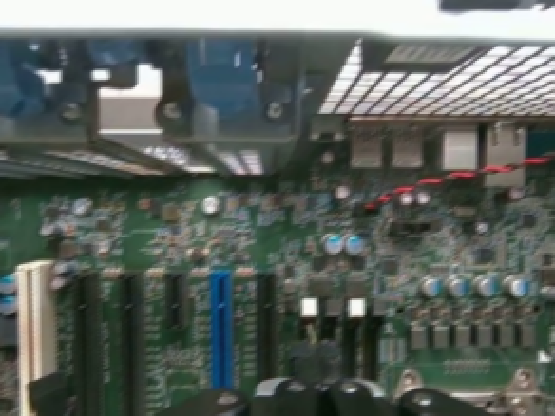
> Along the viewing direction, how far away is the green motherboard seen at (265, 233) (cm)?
Roughly 19.5 cm.
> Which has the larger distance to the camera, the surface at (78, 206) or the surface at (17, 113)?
The surface at (78, 206).
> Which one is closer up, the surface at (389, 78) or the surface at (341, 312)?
The surface at (389, 78).
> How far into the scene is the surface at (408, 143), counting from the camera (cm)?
Roughly 18.0 cm.
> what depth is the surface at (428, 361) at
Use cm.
Roughly 19.7 cm.
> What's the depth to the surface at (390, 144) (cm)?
Roughly 18.1 cm.
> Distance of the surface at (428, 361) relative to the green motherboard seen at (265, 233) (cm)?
Roughly 9.8 cm.
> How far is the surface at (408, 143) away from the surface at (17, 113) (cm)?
Roughly 14.5 cm.
